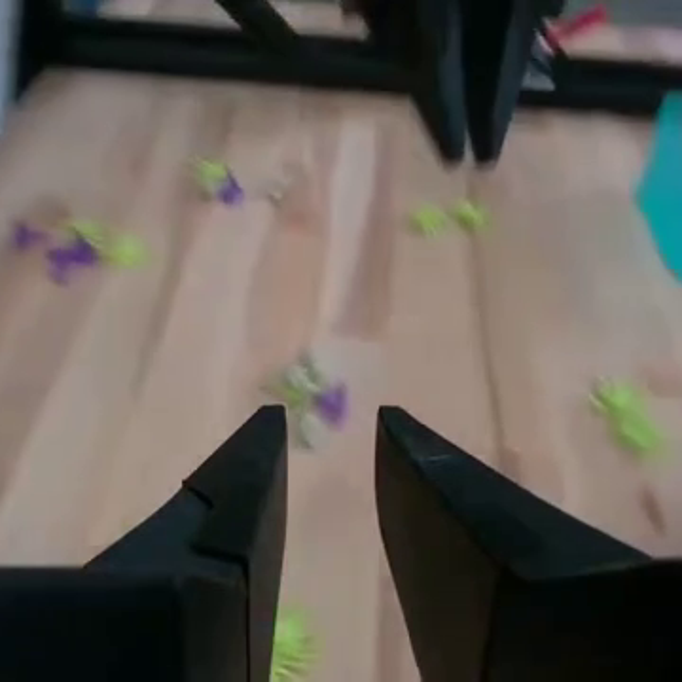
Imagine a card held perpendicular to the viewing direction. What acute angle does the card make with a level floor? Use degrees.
41 deg

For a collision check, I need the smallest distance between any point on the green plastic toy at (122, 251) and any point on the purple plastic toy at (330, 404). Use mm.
148 millimetres

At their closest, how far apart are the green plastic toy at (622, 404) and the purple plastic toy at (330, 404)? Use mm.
132 millimetres

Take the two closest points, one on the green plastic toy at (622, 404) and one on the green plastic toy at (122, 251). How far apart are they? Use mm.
275 millimetres

